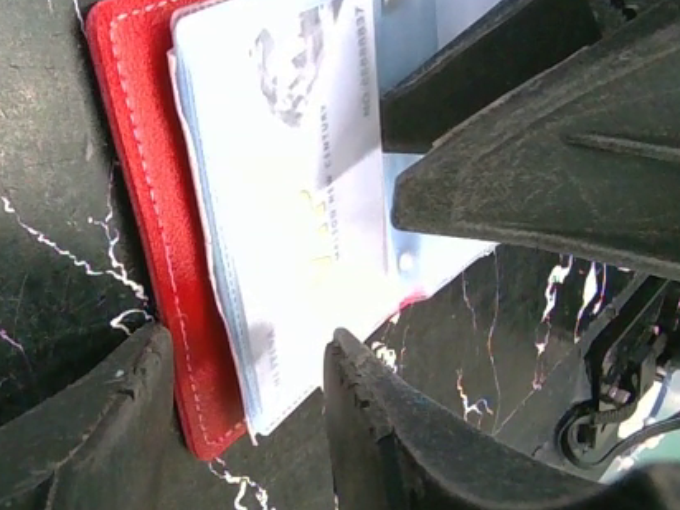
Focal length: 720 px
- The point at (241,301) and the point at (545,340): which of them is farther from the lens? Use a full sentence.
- Between the point at (545,340) and the point at (241,301), the one that lies farther from the camera is the point at (545,340).
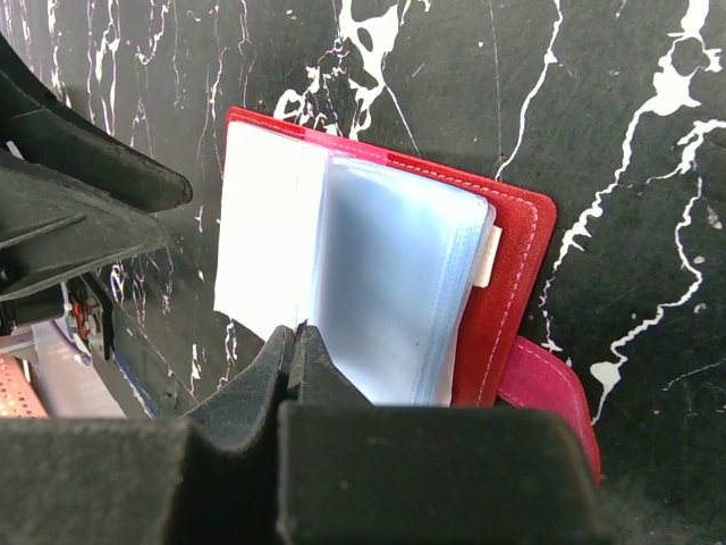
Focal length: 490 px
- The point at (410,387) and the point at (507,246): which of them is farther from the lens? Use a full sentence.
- Between the point at (507,246) and the point at (410,387), the one that lies farther from the camera is the point at (410,387).
